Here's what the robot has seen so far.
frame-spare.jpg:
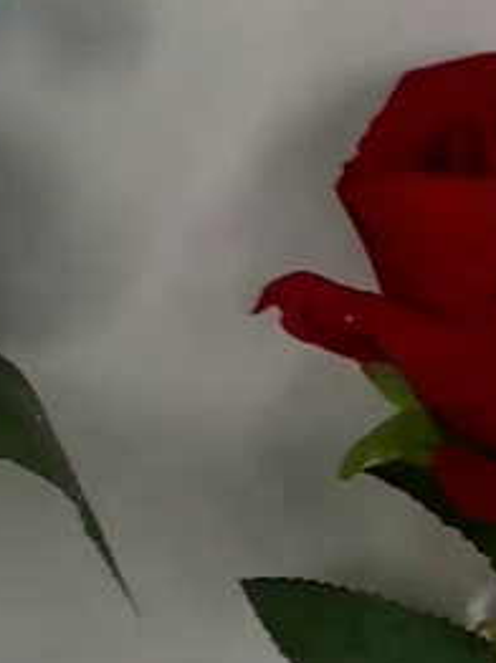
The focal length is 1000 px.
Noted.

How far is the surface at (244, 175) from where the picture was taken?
Estimated at 200mm.
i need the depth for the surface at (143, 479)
Around 218mm.
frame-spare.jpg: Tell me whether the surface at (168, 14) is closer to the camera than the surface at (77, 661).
yes
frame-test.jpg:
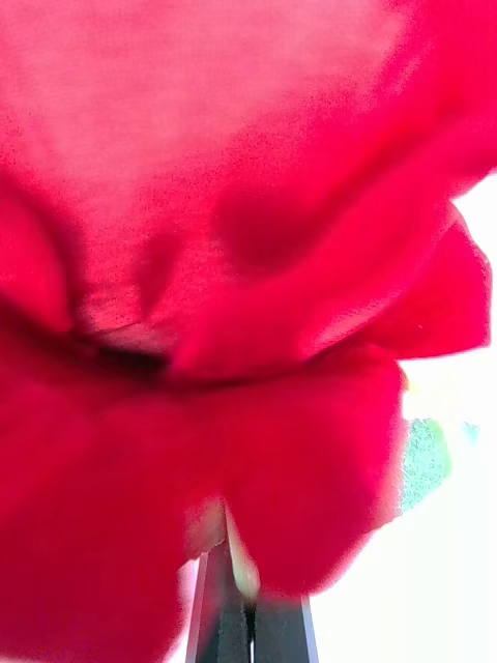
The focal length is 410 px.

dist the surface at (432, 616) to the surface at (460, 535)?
~28mm
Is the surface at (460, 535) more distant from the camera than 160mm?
no
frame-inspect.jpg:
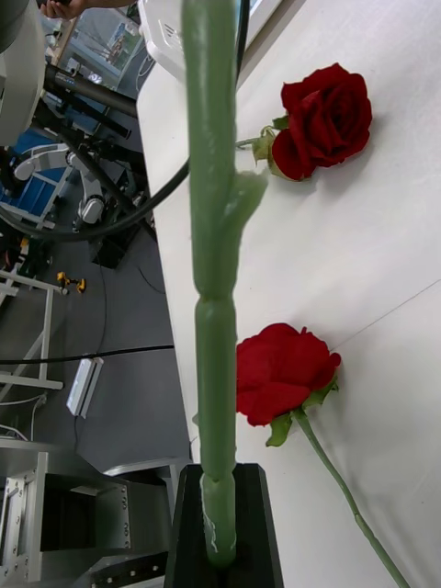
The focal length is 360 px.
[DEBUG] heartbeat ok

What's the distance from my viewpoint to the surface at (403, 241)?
Roughly 272mm from the viewpoint.
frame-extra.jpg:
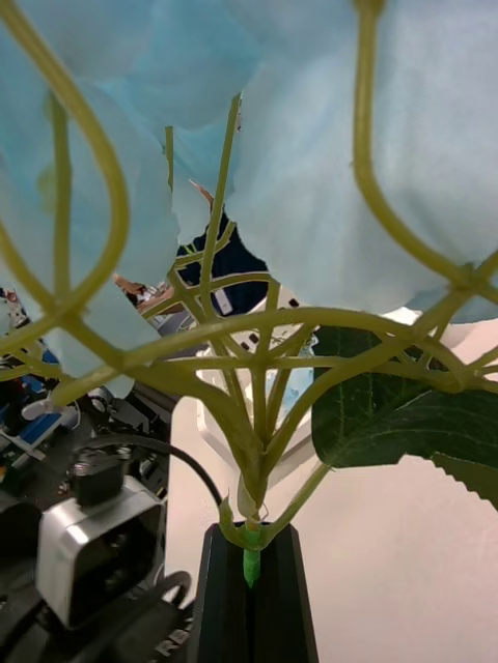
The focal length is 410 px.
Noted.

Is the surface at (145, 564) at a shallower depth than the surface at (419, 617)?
yes
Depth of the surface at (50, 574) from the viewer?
150mm.
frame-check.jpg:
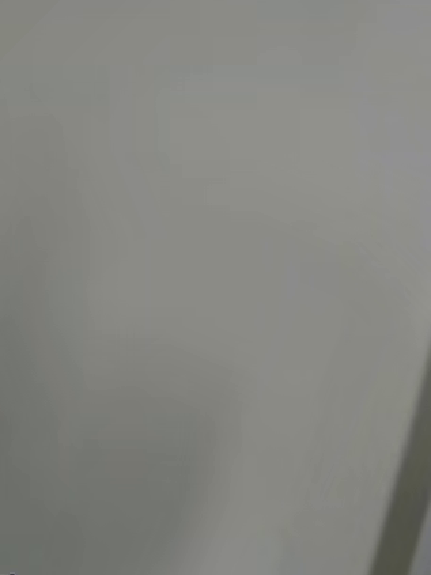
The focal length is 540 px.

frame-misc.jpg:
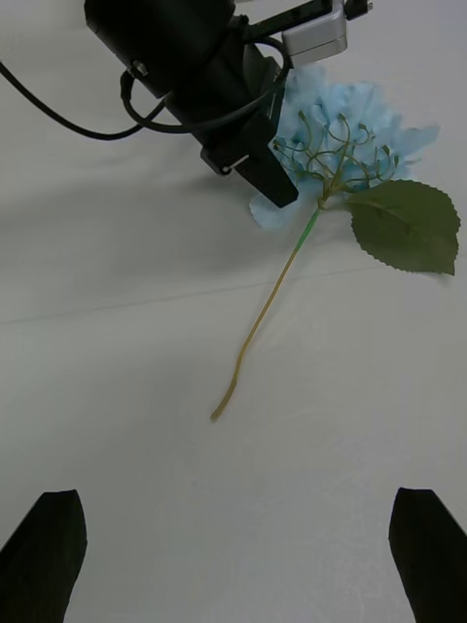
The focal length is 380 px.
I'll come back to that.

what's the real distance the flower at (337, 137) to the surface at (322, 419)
Around 241mm, point to point.
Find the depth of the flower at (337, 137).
333mm from the camera.
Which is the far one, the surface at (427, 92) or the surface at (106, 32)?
Farther: the surface at (427, 92)
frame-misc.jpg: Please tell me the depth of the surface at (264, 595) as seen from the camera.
The camera is 265mm from the surface at (264, 595).
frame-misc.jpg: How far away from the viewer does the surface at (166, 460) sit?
The camera is 305mm from the surface at (166, 460).
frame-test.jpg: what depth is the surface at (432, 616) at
I'd say 111mm.
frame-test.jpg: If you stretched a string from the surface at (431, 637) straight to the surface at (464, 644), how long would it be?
I'd say 9mm.
